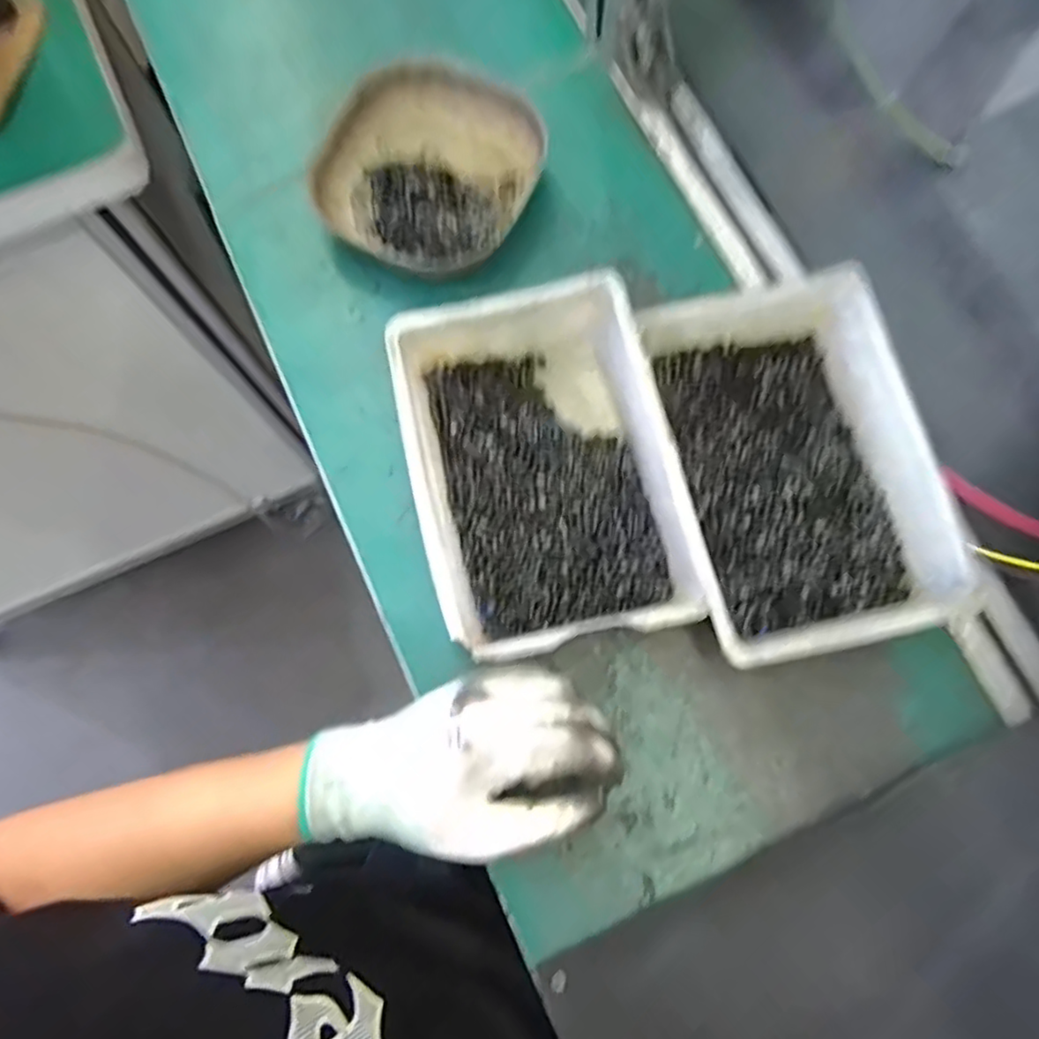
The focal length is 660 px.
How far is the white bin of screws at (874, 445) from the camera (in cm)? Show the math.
Endpoints: (767, 289), (857, 647)
Physical span ≈ 21.4 cm
Span in pixels = sqrt((857 - 767)^2 + (647 - 289)^2) = 369 px
Distance = focal length * physical span / span in pixels = 660 * 21.4 / 369 = 38.3 cm
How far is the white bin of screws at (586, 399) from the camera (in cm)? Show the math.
Endpoints: (503, 293), (581, 637)
Physical span ≈ 20.6 cm
Span in pixels = sqrt((581 - 503)^2 + (637 - 293)^2) = 353 px
Distance = focal length * physical span / span in pixels = 660 * 20.6 / 353 = 38.5 cm
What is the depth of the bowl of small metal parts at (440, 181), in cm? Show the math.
Endpoints: (479, 74), (376, 260)
Physical span ≈ 14.4 cm
Span in pixels = sqrt((479 - 376)^2 + (260 - 74)^2) = 213 px
Distance = focal length * physical span / span in pixels = 660 * 14.4 / 213 = 44.6 cm
